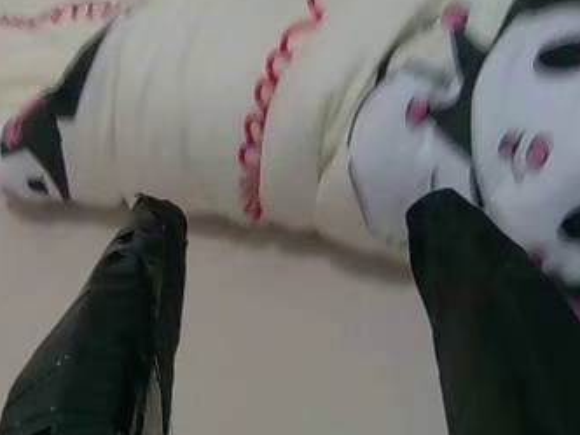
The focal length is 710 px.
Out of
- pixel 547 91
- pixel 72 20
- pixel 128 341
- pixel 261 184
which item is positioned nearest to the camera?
pixel 128 341

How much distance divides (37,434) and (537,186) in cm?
23.7

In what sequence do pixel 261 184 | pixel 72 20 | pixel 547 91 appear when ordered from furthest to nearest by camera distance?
1. pixel 72 20
2. pixel 261 184
3. pixel 547 91

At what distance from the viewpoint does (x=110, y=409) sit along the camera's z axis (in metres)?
0.065

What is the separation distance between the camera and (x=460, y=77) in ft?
0.959

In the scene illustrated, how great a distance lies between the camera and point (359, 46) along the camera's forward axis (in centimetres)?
32.6

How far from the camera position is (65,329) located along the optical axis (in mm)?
75

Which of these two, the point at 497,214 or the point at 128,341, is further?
the point at 497,214

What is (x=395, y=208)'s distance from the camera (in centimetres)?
31.6

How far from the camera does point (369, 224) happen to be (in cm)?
33.1

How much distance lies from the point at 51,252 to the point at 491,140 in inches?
11.89

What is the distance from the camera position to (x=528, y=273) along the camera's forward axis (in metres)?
0.086

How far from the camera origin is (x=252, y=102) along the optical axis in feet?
1.144

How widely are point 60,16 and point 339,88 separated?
1.210ft

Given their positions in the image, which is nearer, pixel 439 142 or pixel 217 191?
pixel 439 142

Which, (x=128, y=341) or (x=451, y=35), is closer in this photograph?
(x=128, y=341)

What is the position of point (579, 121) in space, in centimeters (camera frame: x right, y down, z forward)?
(10.2, -3.5, 26.2)

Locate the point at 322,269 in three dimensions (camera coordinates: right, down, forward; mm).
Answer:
(16, 27, 388)

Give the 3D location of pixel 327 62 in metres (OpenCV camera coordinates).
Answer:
(0.017, -0.072, 0.330)

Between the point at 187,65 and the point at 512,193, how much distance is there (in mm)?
179

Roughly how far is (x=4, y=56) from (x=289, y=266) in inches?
12.80

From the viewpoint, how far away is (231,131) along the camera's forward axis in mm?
357
